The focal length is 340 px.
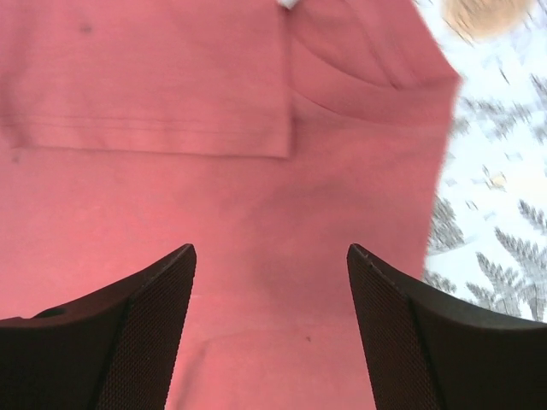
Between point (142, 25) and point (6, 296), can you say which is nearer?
point (142, 25)

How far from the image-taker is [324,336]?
0.235 meters

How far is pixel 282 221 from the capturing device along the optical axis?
0.692 feet

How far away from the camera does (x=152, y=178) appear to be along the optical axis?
0.716 ft

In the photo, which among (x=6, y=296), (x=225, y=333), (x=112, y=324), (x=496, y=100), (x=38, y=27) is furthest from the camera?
(x=6, y=296)

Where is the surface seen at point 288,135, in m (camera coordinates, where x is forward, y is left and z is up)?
(0.190, -0.008, 0.041)

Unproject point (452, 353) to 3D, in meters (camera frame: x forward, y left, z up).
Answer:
(0.063, -0.034, -0.027)

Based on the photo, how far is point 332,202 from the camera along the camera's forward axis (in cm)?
20.2

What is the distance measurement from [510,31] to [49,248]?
0.321 metres

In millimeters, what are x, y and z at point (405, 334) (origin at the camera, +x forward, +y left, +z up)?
(86, -34, -32)

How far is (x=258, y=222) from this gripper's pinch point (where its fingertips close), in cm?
6.6

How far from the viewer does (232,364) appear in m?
0.257

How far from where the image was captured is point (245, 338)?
0.247 meters

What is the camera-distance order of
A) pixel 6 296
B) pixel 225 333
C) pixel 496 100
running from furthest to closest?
pixel 6 296, pixel 225 333, pixel 496 100

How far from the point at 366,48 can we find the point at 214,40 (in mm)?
81

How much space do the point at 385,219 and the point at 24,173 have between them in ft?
0.812

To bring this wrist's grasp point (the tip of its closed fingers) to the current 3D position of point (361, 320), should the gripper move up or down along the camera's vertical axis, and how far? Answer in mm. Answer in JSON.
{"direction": "down", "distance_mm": 24}

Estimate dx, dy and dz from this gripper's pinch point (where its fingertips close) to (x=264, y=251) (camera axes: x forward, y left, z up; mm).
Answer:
(70, 5, -9)

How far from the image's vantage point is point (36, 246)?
0.252 m

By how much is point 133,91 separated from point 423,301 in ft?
0.628

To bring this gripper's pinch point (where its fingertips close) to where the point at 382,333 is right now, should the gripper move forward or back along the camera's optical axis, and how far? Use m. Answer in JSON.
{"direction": "back", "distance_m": 0.045}

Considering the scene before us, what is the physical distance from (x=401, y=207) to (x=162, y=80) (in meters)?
0.158

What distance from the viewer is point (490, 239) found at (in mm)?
196

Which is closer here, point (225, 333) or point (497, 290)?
point (497, 290)

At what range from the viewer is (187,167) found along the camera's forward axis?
21.3cm

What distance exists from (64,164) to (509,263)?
11.49 inches
